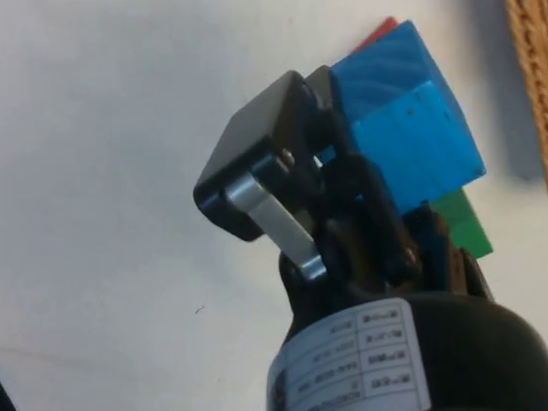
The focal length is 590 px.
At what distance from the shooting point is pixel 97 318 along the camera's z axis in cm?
60.6

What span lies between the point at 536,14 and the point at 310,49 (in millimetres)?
157

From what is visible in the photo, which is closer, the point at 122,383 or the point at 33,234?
the point at 33,234

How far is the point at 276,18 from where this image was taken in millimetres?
416

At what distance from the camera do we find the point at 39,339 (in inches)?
24.51

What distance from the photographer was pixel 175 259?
0.558m

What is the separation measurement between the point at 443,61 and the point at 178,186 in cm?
23.4

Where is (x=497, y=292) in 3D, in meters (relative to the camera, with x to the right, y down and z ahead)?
(0.233, 0.091, 0.613)

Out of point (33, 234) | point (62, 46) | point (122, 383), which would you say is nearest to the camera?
point (62, 46)

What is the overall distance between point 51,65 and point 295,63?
175 millimetres

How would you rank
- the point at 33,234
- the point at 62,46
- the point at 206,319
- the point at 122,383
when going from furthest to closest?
the point at 122,383 > the point at 206,319 > the point at 33,234 > the point at 62,46

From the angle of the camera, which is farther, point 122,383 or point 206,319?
point 122,383

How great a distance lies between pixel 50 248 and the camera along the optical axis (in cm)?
54.1

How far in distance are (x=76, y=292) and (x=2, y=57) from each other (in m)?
0.245

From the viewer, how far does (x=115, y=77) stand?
1.438 feet

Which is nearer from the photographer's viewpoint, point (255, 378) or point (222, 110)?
point (222, 110)

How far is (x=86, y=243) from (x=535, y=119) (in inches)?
15.14

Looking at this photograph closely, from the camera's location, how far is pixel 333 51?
43.4 cm

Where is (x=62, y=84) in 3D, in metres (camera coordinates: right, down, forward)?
(-0.154, -0.088, 0.440)

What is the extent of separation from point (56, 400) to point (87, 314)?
163 mm

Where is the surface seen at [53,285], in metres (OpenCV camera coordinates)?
(-0.211, 0.077, 0.572)

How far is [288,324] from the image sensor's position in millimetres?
627

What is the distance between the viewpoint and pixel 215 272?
0.572 meters
